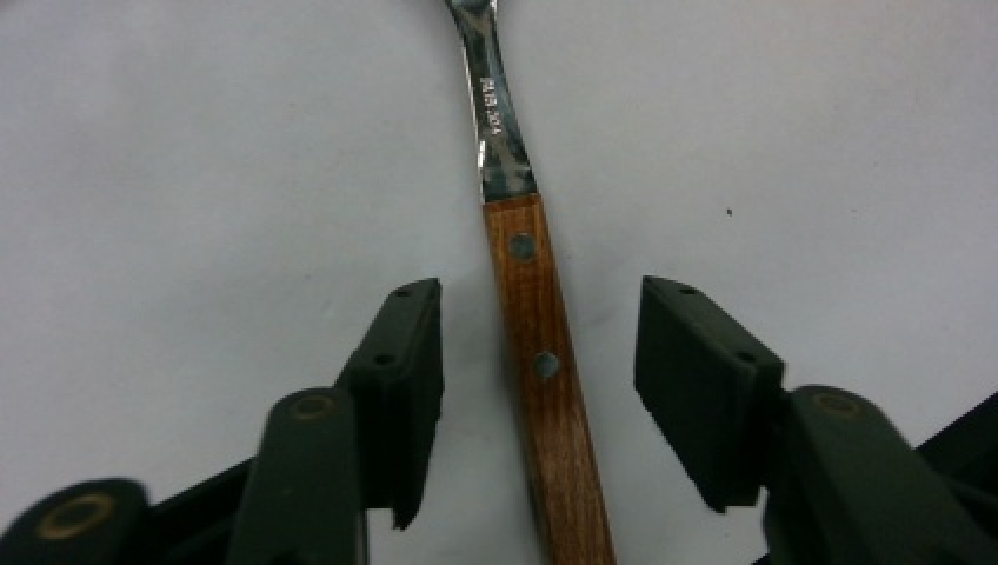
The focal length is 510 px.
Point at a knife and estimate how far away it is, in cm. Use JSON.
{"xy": [563, 472], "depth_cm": 12.1}
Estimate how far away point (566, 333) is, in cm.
11.6
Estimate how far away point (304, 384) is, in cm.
12.2
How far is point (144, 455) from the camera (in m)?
0.121
